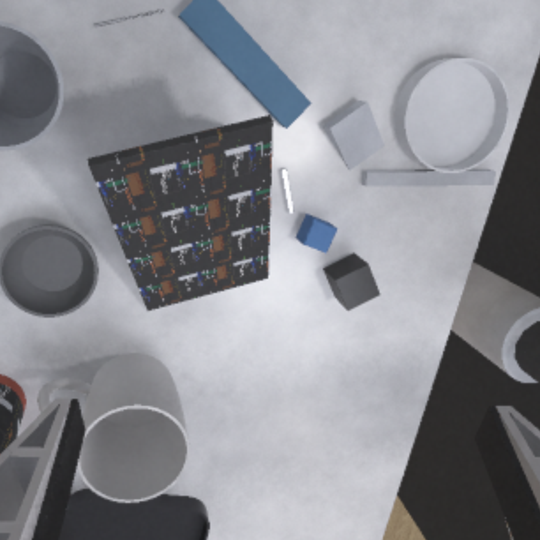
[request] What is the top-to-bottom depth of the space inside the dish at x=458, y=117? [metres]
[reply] 0.019
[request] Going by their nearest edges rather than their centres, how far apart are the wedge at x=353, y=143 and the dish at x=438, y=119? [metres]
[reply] 0.014
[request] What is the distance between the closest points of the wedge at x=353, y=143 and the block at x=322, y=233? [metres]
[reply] 0.053
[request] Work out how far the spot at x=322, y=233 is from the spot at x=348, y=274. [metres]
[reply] 0.046
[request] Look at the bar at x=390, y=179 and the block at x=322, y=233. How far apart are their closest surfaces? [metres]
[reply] 0.047
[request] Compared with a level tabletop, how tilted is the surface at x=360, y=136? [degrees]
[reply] 23
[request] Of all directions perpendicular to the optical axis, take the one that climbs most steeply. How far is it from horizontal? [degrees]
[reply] 24
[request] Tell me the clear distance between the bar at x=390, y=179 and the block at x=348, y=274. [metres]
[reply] 0.069
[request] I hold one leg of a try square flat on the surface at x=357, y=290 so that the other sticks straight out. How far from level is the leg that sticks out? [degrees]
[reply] 90
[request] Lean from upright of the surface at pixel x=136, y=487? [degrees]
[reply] 0
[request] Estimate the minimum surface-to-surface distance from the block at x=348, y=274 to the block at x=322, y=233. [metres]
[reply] 0.024
